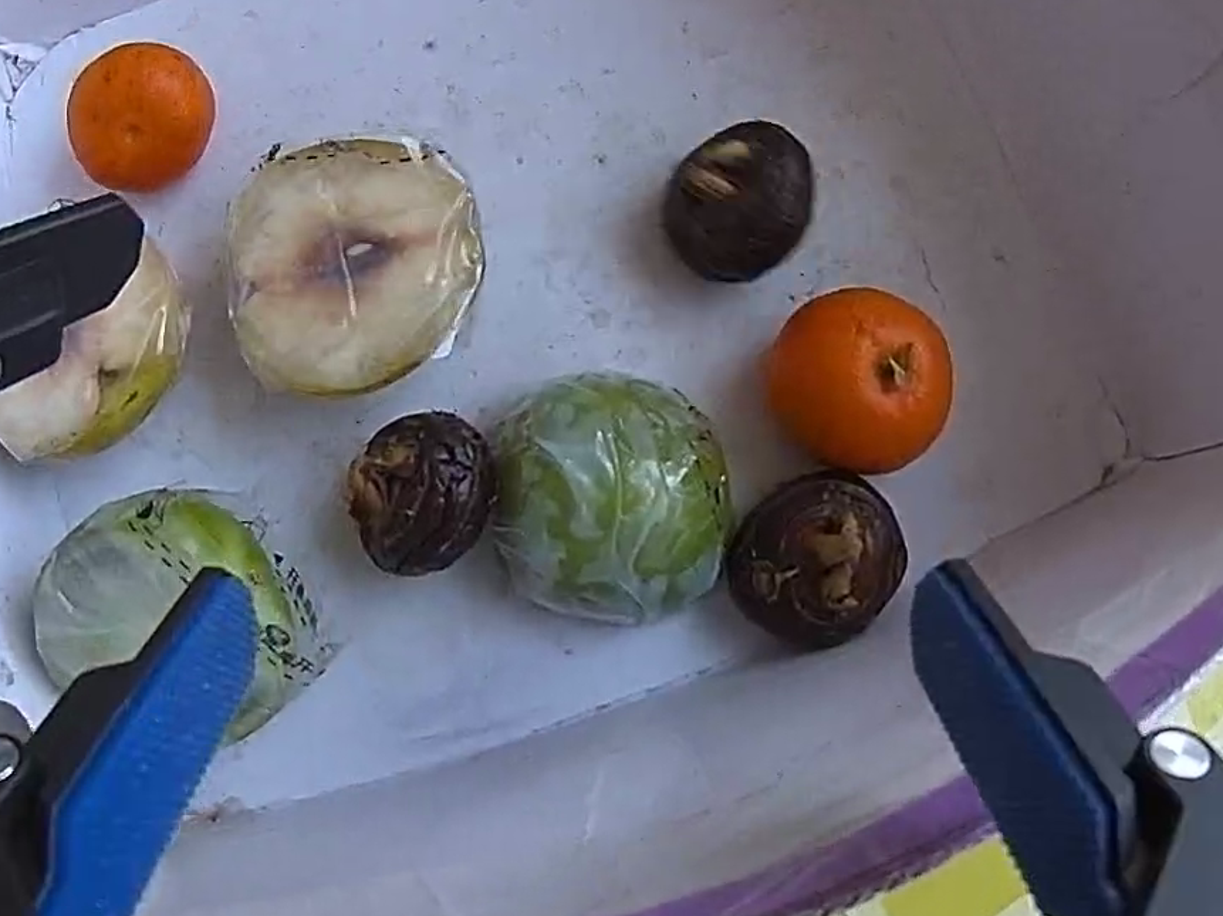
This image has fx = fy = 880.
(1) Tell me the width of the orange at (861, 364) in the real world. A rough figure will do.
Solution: approx. 4 centimeters
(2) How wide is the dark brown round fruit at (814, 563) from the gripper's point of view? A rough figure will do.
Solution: approx. 4 centimeters
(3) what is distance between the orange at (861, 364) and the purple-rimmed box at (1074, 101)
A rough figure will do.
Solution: approx. 10 centimeters
